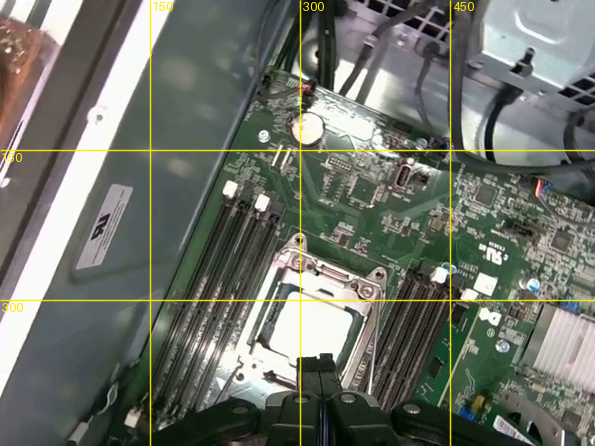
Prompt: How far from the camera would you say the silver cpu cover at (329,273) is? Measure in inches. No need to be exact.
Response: Approximately 9 in.

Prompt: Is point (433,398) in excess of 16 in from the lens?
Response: no

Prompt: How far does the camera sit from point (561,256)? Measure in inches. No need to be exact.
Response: The depth is 9 in.

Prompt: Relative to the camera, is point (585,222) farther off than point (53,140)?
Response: yes

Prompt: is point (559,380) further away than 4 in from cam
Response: yes

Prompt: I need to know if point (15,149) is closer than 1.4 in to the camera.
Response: no

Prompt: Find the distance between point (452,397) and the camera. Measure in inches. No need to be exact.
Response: 9 in.

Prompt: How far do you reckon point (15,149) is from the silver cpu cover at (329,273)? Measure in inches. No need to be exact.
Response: I get 7 in.

